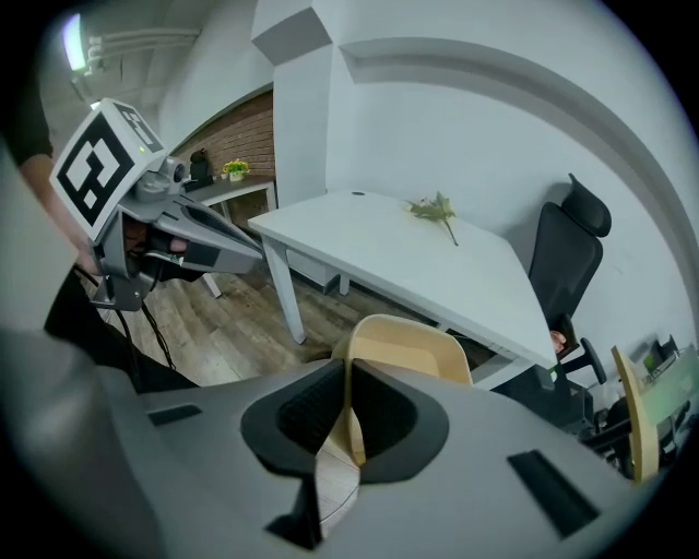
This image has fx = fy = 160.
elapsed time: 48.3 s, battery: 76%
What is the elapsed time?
The elapsed time is 48.3 s.

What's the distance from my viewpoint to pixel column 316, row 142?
approximately 26.3 inches

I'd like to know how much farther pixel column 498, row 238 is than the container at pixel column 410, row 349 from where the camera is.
approximately 15.7 inches

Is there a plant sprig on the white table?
Yes, there is.

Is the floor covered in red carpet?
No, the floor looks like greyish-brown wood planks.

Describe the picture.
A fisheye view from a gripper shows an office with a white table holding a leafy sprig, a black office chair, and a person's hand holding another gripper with a black-and-white marker cube.

